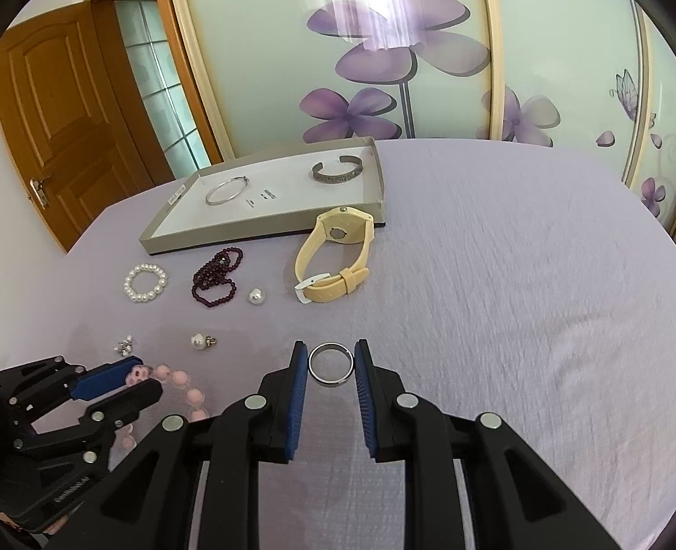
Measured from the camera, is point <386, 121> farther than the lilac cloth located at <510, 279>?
yep
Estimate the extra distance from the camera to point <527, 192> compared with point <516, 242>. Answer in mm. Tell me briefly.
Depth-wise, point <527, 192> exceeds point <516, 242> by 55 mm.
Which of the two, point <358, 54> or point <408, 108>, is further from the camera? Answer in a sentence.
Checking point <358, 54> against point <408, 108>, the farther from the camera turns out to be point <408, 108>.
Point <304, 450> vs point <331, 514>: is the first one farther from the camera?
yep
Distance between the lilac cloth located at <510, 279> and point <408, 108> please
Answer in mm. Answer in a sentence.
A straight line from the lilac cloth located at <510, 279> to point <408, 108> would be 660 mm long.
